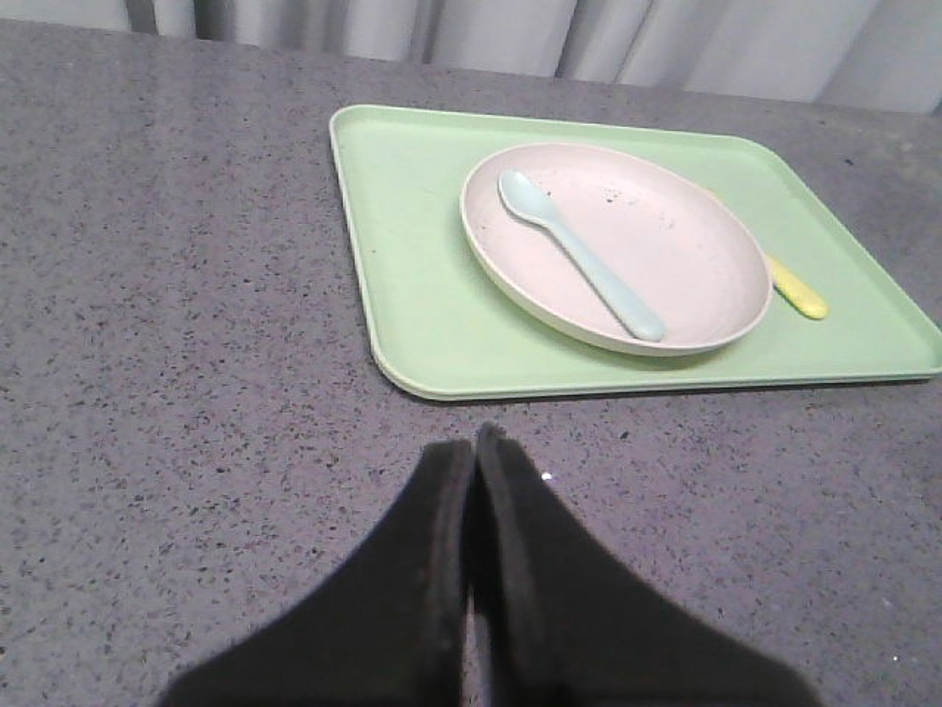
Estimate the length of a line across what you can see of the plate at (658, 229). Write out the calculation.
Real size ~ 19.4 cm
Edges: (461, 196), (767, 305)
Apparent size = sqrt((767 - 461)**2 + (305 - 196)**2) = 325 px
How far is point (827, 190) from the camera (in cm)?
61.8
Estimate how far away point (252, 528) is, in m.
0.290
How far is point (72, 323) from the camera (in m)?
0.341
